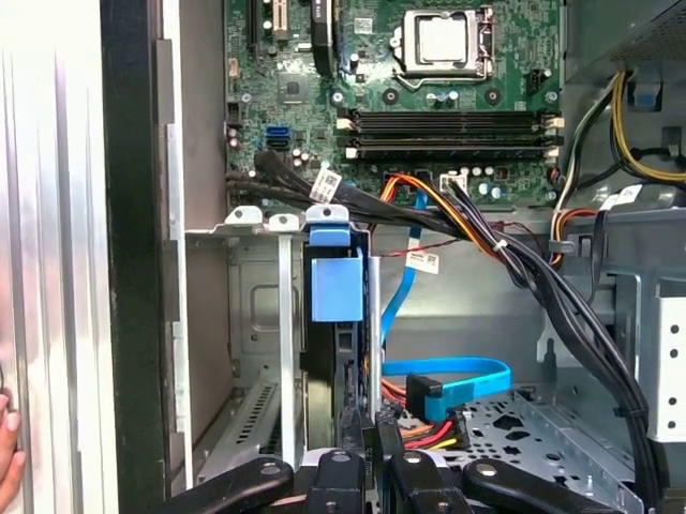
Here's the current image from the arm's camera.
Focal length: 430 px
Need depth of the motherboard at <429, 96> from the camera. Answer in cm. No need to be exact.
31 cm, roughly.

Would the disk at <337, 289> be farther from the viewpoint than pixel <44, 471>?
no

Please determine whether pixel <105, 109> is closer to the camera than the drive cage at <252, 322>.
yes

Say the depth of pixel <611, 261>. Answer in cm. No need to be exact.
Estimated at 25 cm.

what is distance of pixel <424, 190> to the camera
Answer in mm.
Close to 270 mm.

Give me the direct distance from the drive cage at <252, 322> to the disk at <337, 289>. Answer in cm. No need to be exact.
roughly 17 cm

